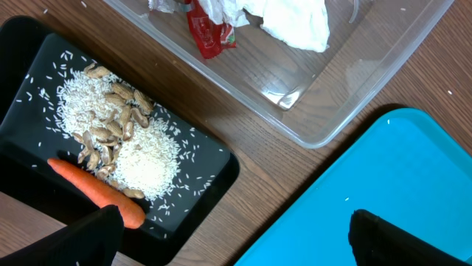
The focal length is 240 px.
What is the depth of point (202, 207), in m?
0.313
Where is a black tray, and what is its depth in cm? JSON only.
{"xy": [33, 47], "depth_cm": 25.6}
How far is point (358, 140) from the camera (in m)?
0.296
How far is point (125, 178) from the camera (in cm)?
30.3
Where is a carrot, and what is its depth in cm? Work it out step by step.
Pixel: (100, 193)
Edges: (55, 159), (142, 223)
Size in pixels = √((142 − 55)² + (223 − 159)²) = 108 px
Real size ≈ 13.1 cm
Distance from the camera = focal length × real size / size in pixels = 240 × 13.1 / 108 = 29.1 cm
